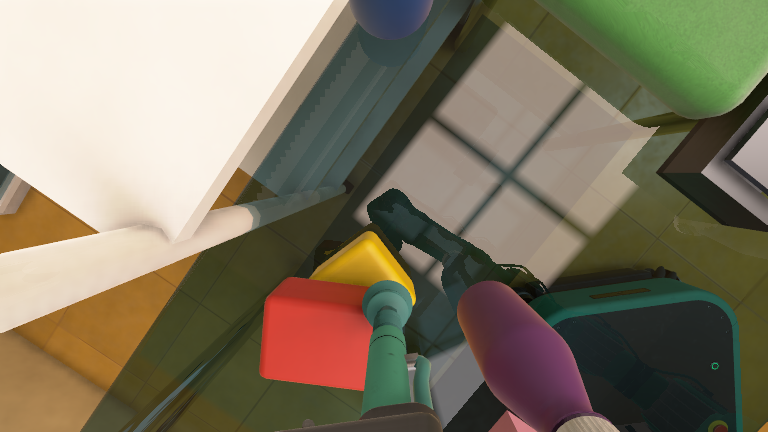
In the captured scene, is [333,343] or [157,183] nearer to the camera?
[157,183]

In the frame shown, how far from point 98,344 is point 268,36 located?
1380mm

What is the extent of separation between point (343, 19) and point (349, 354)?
455 mm

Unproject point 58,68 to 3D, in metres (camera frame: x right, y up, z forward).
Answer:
(-0.181, 0.082, 0.188)

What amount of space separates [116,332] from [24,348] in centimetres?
28.7

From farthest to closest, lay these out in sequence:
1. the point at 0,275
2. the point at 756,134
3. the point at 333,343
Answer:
the point at 756,134, the point at 333,343, the point at 0,275

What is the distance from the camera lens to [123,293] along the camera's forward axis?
1089 mm

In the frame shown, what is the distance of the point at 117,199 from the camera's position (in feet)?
0.65

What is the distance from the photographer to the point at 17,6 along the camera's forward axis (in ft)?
0.60

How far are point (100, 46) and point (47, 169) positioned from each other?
77 millimetres

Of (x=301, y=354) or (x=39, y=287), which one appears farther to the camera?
(x=301, y=354)

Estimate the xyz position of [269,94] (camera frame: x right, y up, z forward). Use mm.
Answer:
(-63, 67, 187)

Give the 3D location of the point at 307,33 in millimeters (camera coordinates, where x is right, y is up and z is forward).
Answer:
(-41, 99, 183)

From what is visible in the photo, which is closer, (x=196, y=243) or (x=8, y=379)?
(x=196, y=243)

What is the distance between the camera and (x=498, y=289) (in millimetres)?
290

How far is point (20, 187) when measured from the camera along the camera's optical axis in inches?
40.28

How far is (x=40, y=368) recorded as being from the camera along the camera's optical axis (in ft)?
3.51

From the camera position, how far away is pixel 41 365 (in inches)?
42.47

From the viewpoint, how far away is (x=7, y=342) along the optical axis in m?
1.07

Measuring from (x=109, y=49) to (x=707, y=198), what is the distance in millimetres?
441

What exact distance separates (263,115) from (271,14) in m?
0.05

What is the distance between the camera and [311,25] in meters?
0.18

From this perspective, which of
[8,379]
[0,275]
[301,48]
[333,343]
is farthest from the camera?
[8,379]
